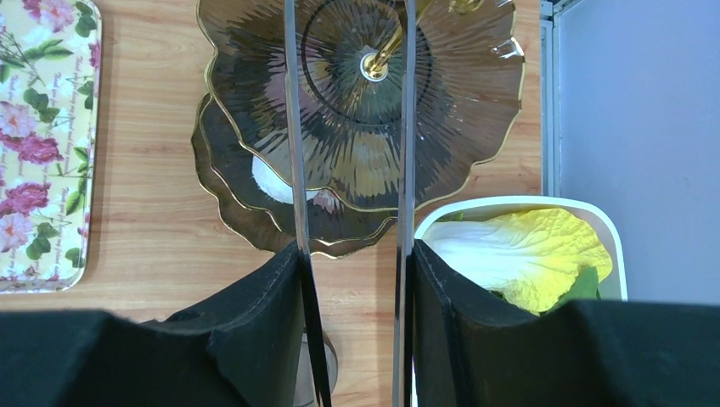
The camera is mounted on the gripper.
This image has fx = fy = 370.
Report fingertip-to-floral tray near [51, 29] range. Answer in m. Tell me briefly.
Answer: roughly 0.42 m
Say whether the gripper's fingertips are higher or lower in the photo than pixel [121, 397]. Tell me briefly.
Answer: In the photo, the gripper's fingertips appear higher than pixel [121, 397].
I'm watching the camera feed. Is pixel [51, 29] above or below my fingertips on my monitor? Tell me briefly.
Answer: Pixel [51, 29] appears above the fingertips in the photo.
